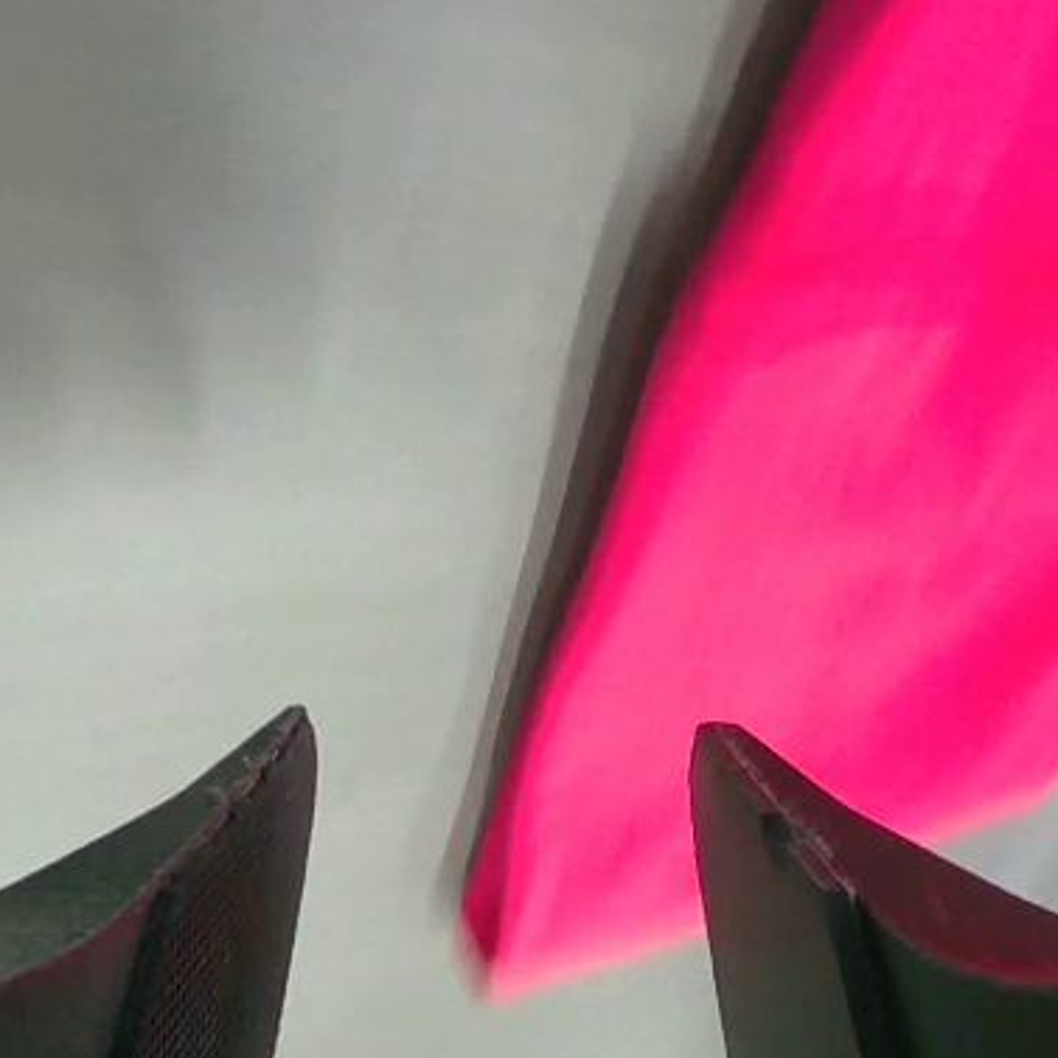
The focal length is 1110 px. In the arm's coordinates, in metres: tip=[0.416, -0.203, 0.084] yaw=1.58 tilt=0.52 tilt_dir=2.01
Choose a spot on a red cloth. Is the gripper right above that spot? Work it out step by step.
Red cloth: at (1003, 340)
Going straight down, the gripper lands at: (340, 486)
Error right in the image ≈ 0.142 m
Error up in the image ≈ 0.005 m
Image right, in the arm's axes = (cos(yaw), sin(yaw)) = (cos(1.58), sin(1.58)) = (-0.009, 1.000)
Image up, in the arm's axes = (-sin(yaw), cos(yaw)) = (-1.000, -0.009)
Move = error right * image right + error up * image up = 0.142 * (-0.009, 1.000) + 0.005 * (-1.000, -0.009) = (-0.006, 0.142) m
Goal = tip + move = (0.416, -0.203) + (-0.006, 0.142) = (0.410, -0.061) m
Length of the move = sqrt((-0.006)^2 + 0.142^2) = 0.142 m
Lined up (within 0.02 m)? 0.142 >= 0.02, so no
